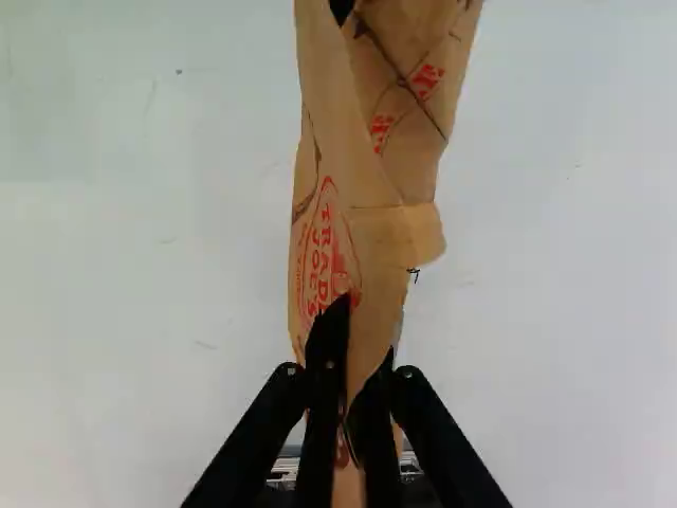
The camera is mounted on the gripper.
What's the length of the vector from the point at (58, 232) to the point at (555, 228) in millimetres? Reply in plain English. In the real scene, the point at (58, 232) and the point at (555, 228) are separated by 1122mm, point to point.
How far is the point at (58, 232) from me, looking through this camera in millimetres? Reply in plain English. In this image, the depth of the point at (58, 232) is roughly 560mm.
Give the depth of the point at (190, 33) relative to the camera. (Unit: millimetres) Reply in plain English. The point at (190, 33) has a depth from the camera of 506mm.
